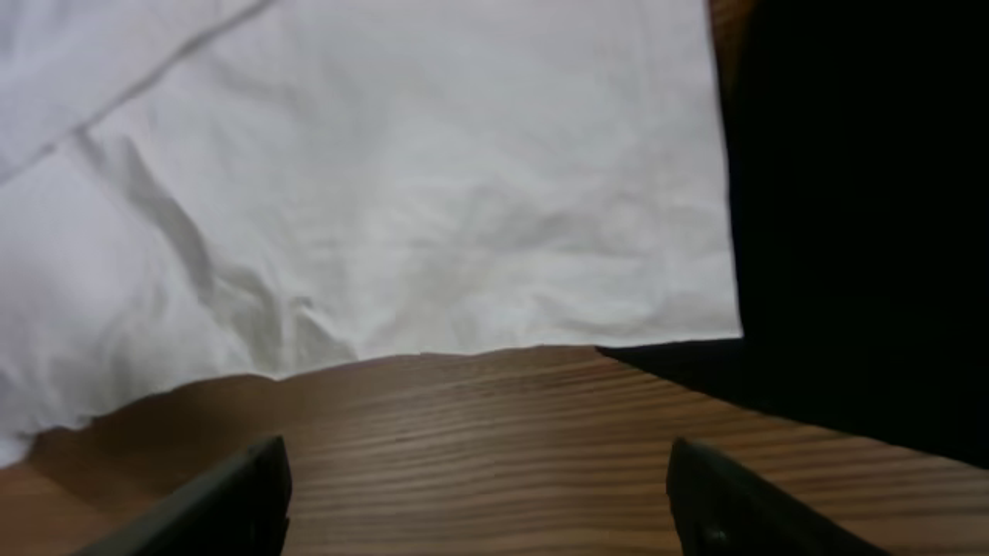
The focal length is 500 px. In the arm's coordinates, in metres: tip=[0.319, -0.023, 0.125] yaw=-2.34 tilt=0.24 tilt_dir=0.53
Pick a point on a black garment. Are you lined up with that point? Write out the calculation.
Black garment: at (856, 122)
Going straight down, the gripper lands at: (562, 247)
Error right in the picture ≈ 0.099 m
Error up in the picture ≈ 0.056 m
Picture right, in the arm's axes = (cos(yaw), sin(yaw)) = (cos(-2.34), sin(-2.34)) = (-0.696, -0.718)
Picture up, in the arm's axes = (-sin(yaw), cos(yaw)) = (0.718, -0.696)
Move = error right × picture right + error up × picture up = 0.099 × (-0.696, -0.718) + 0.056 × (0.718, -0.696) = (-0.029, -0.110) m
Target = tip + move = (0.319, -0.023) + (-0.029, -0.110) = (0.290, -0.133) m
Length of the move = √((-0.029)² + (-0.110)²) = 0.114 m
Lined up (within 0.02 m)? 0.114 ≥ 0.02, so no
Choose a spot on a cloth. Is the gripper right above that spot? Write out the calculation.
Cloth: at (328, 184)
Going straight down, the gripper lands at: (562, 247)
Error right in the picture ≈ -0.112 m
Error up in the picture ≈ 0.022 m
Picture right, in the arm's axes = (cos(yaw), sin(yaw)) = (cos(-2.34), sin(-2.34)) = (-0.696, -0.718)
Picture up, in the arm's axes = (-sin(yaw), cos(yaw)) = (0.718, -0.696)
Move = error right × picture right + error up × picture up = -0.112 × (-0.696, -0.718) + 0.022 × (0.718, -0.696) = (0.094, 0.065) m
Target = tip + move = (0.319, -0.023) + (0.094, 0.065) = (0.413, 0.042) m
Length of the move = √(0.094² + 0.065²) = 0.114 m
Lined up (within 0.02 m)? 0.114 ≥ 0.02, so no
